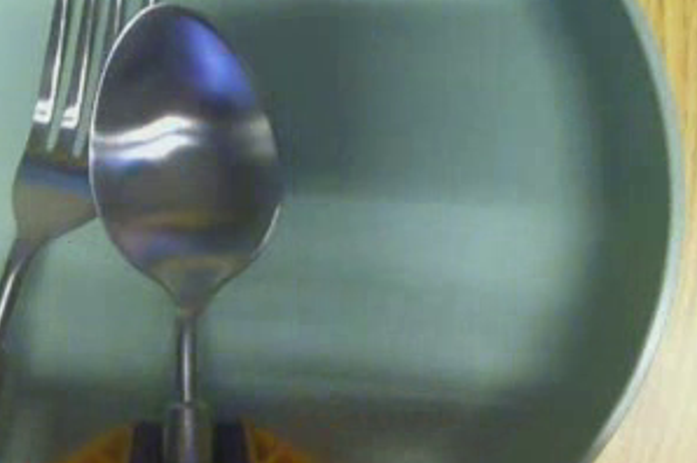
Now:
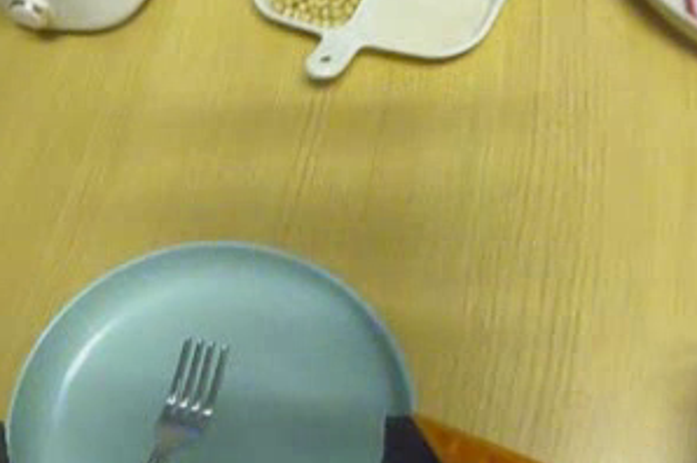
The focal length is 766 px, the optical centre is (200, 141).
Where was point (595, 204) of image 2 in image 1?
out of view
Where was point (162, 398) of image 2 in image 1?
[27, 101]
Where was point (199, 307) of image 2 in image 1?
out of view
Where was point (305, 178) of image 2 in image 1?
out of view
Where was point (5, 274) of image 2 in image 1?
out of view
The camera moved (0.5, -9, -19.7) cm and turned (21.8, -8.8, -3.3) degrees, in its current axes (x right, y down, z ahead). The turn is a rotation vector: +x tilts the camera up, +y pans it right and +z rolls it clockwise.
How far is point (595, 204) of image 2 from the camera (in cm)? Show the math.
Match in image 1: out of view, so can't triangulate
Depth by eye ≈ 33.9 cm
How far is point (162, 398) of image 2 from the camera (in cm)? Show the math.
Match in image 1: (27, 101)
Lens distortion: too large to triangulate
Depth by eye ≈ 35.7 cm
